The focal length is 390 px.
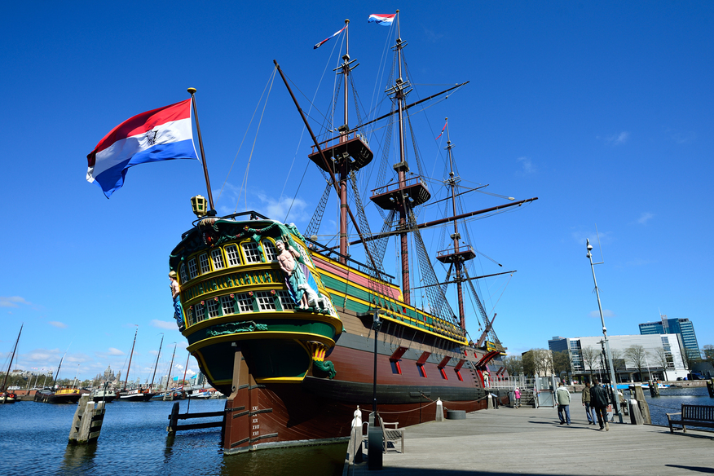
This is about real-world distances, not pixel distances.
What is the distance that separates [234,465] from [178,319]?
20.6ft

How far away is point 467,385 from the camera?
29061mm

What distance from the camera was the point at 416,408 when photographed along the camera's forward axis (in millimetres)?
19681

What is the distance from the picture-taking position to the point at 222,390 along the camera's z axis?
16324 millimetres

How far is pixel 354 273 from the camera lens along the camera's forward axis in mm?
19244

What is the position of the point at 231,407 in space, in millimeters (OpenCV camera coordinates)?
(-4446, 6051, 13899)

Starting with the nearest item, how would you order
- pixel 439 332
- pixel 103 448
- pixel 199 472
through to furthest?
1. pixel 199 472
2. pixel 103 448
3. pixel 439 332

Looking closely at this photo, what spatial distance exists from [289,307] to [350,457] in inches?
234

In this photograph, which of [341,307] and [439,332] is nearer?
[341,307]

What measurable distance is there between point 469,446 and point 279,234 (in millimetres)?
8670

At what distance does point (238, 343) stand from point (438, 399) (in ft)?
33.2

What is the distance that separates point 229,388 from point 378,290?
845 cm

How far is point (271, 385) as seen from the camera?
14.9m

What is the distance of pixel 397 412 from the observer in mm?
18430

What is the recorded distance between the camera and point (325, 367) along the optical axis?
14.9 metres

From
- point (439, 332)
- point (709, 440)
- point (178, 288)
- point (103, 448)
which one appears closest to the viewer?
point (709, 440)

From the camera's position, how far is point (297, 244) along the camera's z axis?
1416 cm

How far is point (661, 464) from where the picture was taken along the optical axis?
752 cm

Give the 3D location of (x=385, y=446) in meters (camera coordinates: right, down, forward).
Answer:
(0.71, 5.28, 9.91)

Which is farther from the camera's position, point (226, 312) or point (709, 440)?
point (226, 312)

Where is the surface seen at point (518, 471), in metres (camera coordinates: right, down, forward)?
(3.06, 4.43, 7.41)

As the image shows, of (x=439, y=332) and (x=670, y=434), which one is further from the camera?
(x=439, y=332)

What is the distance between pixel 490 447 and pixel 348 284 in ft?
31.1
